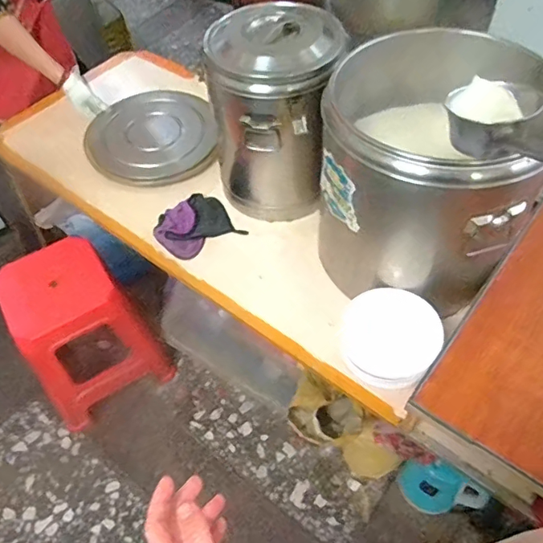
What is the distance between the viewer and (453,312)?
1.00 metres

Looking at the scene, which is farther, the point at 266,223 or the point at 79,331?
the point at 79,331

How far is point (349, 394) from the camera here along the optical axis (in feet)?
3.06

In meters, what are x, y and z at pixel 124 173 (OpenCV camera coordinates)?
(-0.381, -0.255, 1.290)

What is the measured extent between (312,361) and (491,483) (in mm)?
361

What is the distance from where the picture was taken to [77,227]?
158.7 centimetres

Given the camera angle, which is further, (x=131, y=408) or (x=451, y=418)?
(x=131, y=408)

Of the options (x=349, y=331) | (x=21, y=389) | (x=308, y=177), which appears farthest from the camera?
(x=21, y=389)

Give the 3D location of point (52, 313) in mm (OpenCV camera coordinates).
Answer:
(-571, 110, 1280)

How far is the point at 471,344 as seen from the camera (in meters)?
0.83

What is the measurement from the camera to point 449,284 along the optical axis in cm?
94.4

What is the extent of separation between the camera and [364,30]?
2.08m

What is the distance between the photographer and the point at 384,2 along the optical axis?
1.91 meters

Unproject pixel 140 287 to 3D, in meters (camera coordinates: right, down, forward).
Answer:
(-0.447, 0.056, 1.680)

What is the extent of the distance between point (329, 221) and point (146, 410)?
3.260 feet

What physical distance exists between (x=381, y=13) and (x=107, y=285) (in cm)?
147.0

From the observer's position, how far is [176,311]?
5.287 feet

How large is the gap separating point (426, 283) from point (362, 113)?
41.3 centimetres

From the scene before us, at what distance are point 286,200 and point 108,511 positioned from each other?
1.02m

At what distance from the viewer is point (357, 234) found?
2.950ft

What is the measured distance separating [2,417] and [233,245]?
44.86 inches

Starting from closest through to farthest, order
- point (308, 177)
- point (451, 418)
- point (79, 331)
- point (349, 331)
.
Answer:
1. point (451, 418)
2. point (349, 331)
3. point (308, 177)
4. point (79, 331)

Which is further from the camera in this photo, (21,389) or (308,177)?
(21,389)
